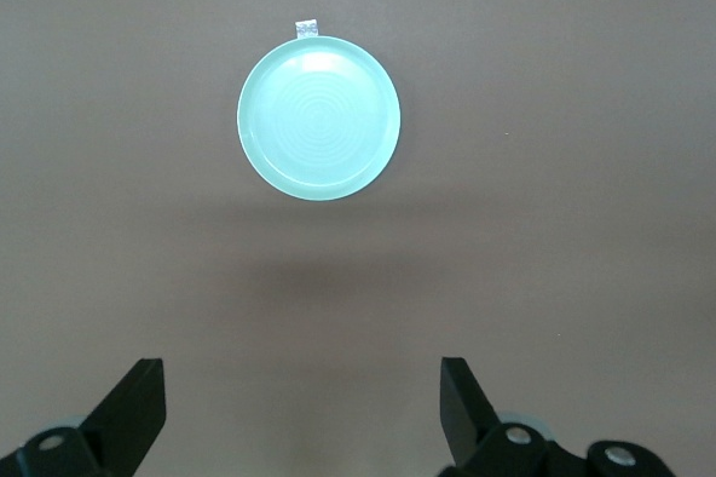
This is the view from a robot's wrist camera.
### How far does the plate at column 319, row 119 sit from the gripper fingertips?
approx. 16.1 in

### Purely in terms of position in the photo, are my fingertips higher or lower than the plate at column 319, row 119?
lower

